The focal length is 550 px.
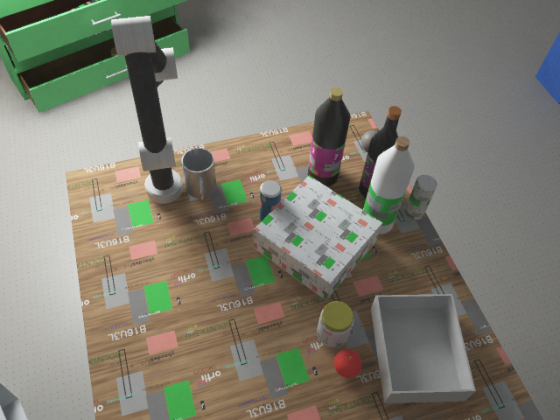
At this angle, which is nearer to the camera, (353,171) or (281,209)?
(281,209)

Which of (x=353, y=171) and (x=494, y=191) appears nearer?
(x=353, y=171)

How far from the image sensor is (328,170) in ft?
4.843

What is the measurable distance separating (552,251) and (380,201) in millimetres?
1421

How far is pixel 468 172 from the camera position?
263.0 centimetres

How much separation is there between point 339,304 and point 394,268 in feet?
0.802

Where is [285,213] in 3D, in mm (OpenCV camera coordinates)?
(14, 10, 1368)

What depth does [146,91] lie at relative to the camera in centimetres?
124.1

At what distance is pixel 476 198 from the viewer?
2.543 metres

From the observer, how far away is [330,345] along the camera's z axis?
4.087 feet

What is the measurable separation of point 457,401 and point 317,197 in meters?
0.572

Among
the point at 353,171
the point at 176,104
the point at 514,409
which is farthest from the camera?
the point at 176,104

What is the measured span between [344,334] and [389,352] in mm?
136

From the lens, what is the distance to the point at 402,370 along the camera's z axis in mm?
1235

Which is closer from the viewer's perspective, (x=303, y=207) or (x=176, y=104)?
(x=303, y=207)

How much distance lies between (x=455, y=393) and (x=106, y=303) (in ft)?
2.658

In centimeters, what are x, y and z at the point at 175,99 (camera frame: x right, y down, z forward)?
(-53.9, -57.1, 283.9)

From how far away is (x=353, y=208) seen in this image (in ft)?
4.548

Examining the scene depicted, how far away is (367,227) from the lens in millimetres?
1355

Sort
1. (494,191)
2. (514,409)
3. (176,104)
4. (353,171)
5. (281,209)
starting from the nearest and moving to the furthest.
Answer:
(514,409) < (281,209) < (353,171) < (494,191) < (176,104)

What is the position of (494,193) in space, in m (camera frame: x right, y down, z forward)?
(0.999, -0.075, 2.562)

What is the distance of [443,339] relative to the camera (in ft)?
4.209

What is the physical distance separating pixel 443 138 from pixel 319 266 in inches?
67.24
